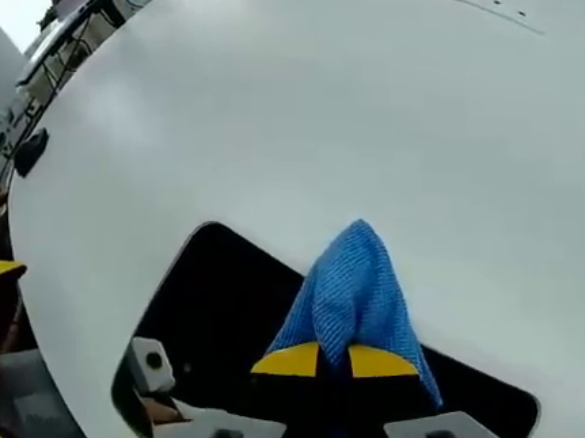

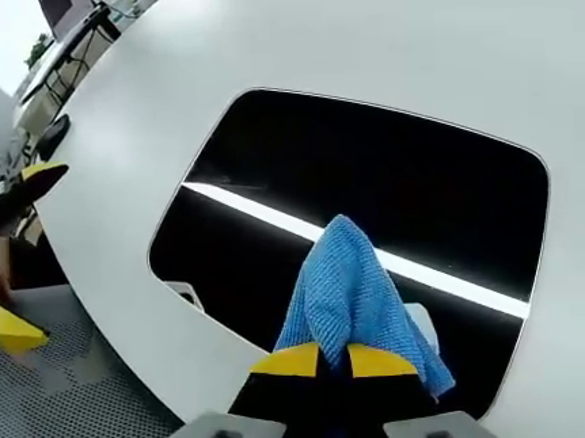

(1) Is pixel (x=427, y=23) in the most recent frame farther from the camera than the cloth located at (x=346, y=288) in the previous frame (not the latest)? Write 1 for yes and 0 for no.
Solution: 1
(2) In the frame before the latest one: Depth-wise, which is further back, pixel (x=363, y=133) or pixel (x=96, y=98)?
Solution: Pixel (x=96, y=98)
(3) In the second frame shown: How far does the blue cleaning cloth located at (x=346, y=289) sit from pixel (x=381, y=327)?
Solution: Roughly 2.0 centimeters
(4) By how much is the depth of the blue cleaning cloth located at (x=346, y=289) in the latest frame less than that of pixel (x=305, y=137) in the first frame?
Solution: 7.8 centimeters
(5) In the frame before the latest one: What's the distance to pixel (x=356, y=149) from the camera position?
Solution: Roughly 17.0 centimeters
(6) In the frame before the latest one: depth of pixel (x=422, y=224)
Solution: Roughly 14.2 centimeters
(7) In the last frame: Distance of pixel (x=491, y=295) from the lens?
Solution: Roughly 10.8 centimeters
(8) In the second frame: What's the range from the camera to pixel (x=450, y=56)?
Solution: Roughly 17.3 centimeters
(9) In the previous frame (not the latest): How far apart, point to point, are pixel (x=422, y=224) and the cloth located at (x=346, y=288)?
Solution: Roughly 6.4 centimeters
